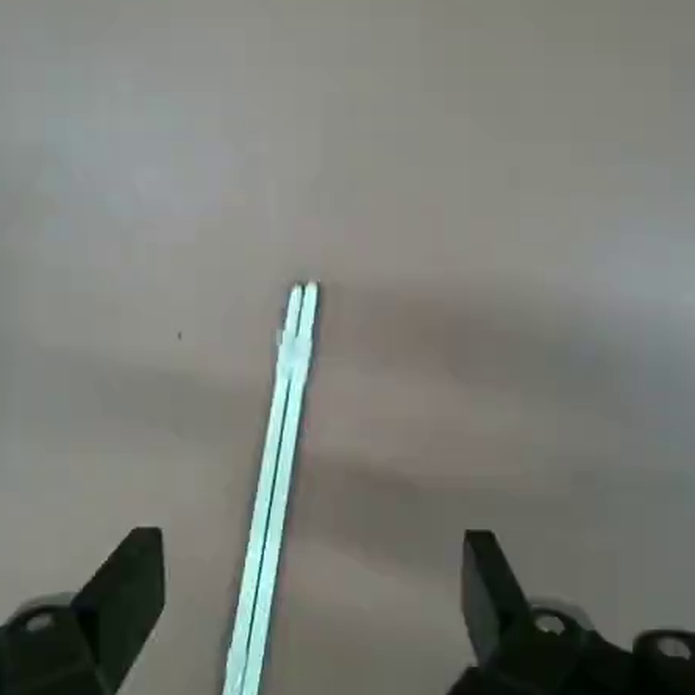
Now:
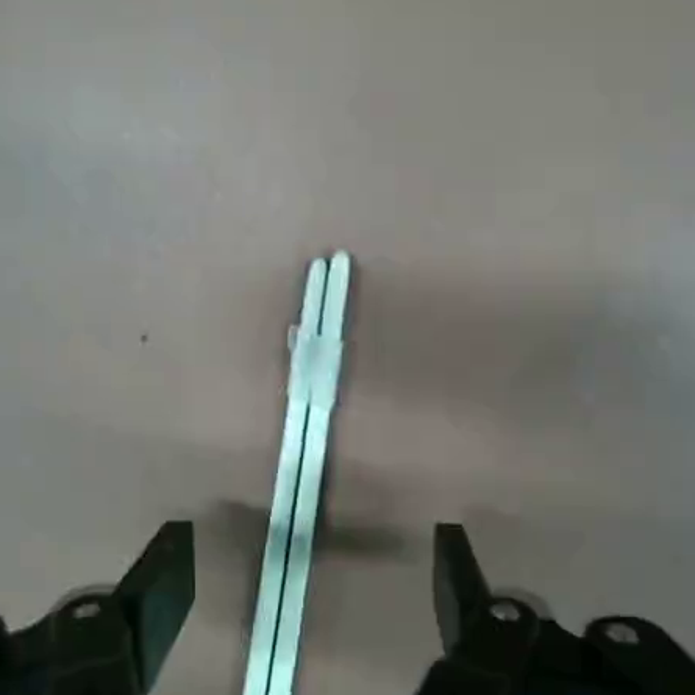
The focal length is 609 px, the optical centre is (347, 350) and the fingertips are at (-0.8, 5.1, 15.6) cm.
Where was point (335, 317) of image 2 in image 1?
[307, 324]
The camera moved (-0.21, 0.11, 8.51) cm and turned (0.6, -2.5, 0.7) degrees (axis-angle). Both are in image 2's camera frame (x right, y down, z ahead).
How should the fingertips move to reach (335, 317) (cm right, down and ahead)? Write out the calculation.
Match in image 1: (307, 324)
Lens distortion: small
Without the rotation = (307, 324) rotated by (-0.6, 2.5, -0.7) degrees = (333, 331)
Shift in y = 331 - 317 = 14 px
Pixels from centre = 331 - 350 = -19 px
Depth = (focal length * move down - pixels from centre * move ahead) / shift = (609 * 0.11 - (-19) * 8.51) / 14 = (66.99 - (-161.69)) / 14 = 228.68 / 14 = 16.3 cm
Right of the camera = (x - centre x) * depth / focal length = (335 - 347) * 16.3 / 609 = -0.3 cm
Down from the camera = (y - centre y) * depth / focal length = (317 - 350) * 16.3 / 609 = -0.9 cm
Offset = (right, down, depth) - fingertips = (-0.3, -0.9, 16.3) - (-0.8, 5.1, 15.6) = (0.5, -6.0, 0.7) cm
Would the fingertips close on that exact spot? no
